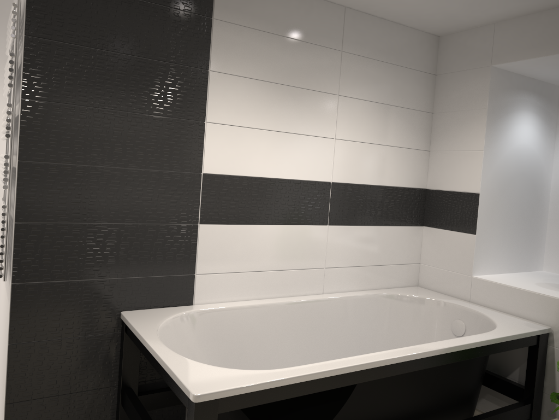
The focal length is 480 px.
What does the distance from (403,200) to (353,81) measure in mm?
940

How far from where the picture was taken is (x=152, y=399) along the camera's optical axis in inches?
99.6

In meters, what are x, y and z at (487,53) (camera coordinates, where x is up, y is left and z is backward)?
(0.93, -1.38, -3.21)

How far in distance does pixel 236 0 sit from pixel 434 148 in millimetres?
1788

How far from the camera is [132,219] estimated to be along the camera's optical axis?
2.47 metres

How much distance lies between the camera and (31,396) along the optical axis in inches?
89.9

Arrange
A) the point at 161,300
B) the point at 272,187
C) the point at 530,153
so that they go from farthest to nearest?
the point at 530,153 → the point at 272,187 → the point at 161,300

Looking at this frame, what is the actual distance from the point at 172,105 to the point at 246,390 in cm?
149

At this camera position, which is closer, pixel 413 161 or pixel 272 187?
pixel 272 187

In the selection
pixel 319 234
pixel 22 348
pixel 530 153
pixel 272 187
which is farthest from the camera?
pixel 530 153

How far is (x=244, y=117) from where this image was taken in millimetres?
2763

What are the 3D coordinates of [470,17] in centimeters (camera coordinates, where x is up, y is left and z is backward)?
(114, -123, -312)

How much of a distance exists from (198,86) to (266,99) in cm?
42

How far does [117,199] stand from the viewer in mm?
2425

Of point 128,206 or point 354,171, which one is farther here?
point 354,171

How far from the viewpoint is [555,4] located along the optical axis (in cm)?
280

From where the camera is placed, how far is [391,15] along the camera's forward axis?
318 centimetres

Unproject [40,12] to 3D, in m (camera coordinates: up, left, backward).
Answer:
(0.82, 1.08, -2.19)

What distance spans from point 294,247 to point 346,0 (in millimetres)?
1557

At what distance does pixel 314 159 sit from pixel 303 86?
0.46 metres

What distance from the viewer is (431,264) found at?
353 cm

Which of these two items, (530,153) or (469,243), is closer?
(469,243)

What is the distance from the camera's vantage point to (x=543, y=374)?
109 inches
